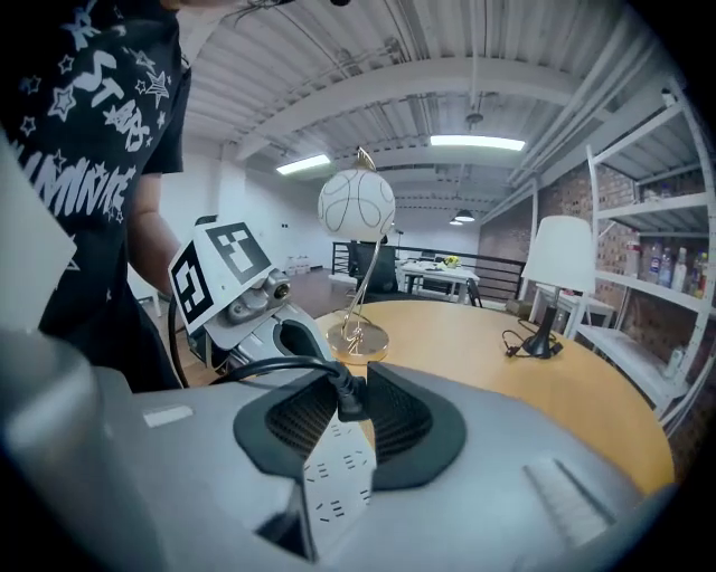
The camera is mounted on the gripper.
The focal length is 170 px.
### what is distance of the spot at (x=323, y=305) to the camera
Close to 2.76 meters.

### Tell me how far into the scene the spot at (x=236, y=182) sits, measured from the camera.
Around 2.64 meters.

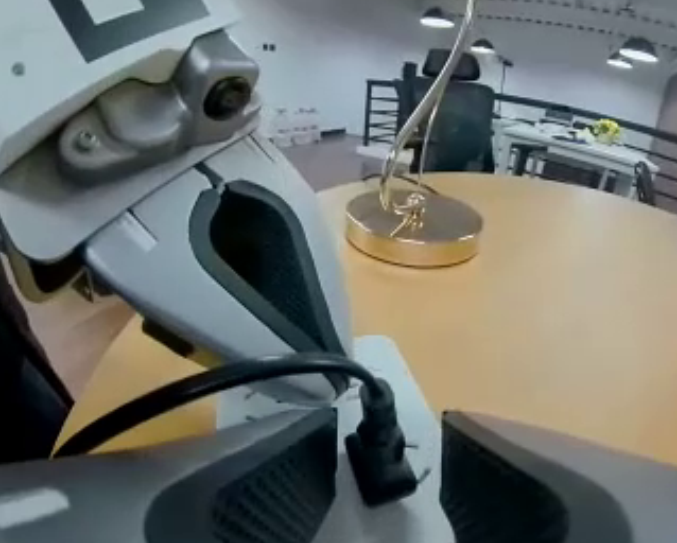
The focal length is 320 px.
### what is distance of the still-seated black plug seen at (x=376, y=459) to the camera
Close to 0.09 meters.

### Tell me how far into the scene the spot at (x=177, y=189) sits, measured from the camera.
Around 0.12 meters.

